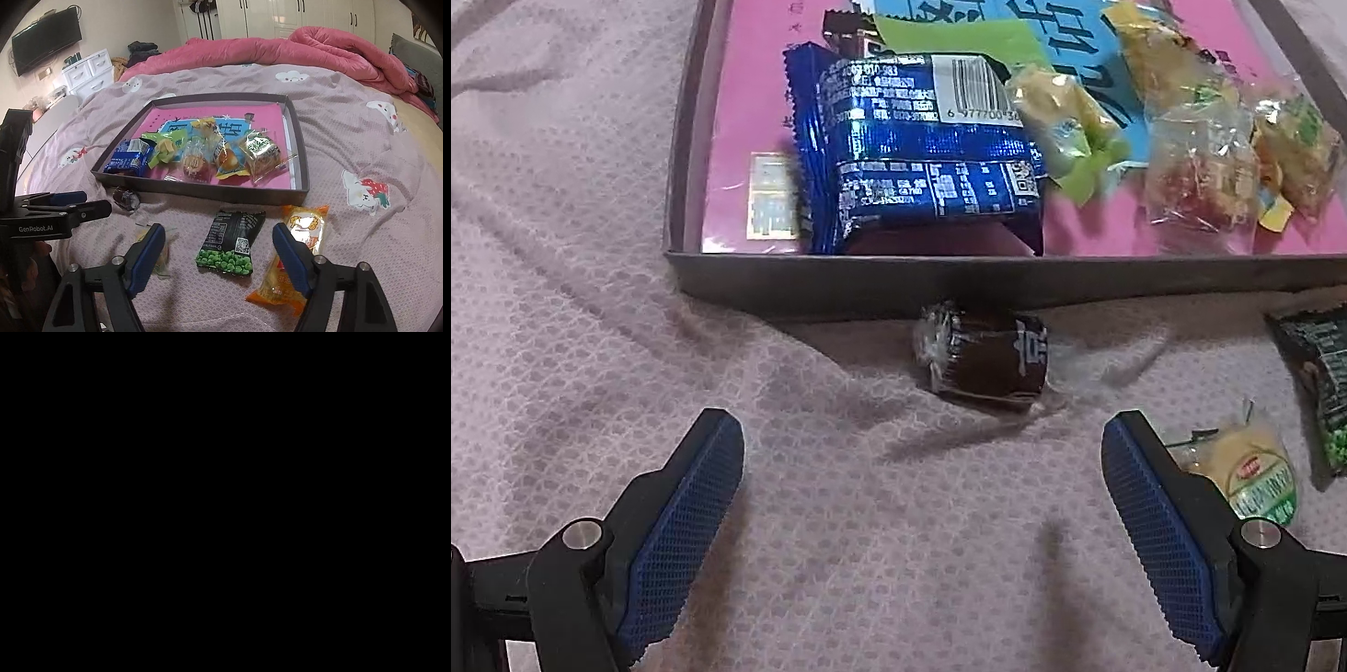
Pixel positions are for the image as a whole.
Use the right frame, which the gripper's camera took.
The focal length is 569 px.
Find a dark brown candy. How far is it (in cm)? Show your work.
Location: (980, 358)
Edges: (914, 344), (1047, 365)
Span in the image = sqrt((1047 - 914)^2 + (365 - 344)^2) = 135 px
Real span: about 3.5 cm
Depth = focal length * real span / span in the image = 569 * 3.5 / 135 = 14.8 cm
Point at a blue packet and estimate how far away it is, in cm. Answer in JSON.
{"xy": [912, 153], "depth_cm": 14.0}
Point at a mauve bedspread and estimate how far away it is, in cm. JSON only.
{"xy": [480, 329], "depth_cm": 12.0}
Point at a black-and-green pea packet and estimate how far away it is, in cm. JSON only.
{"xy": [1329, 388], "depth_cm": 16.1}
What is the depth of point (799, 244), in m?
0.161
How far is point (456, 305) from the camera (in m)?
0.122
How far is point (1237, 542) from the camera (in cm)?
7.0
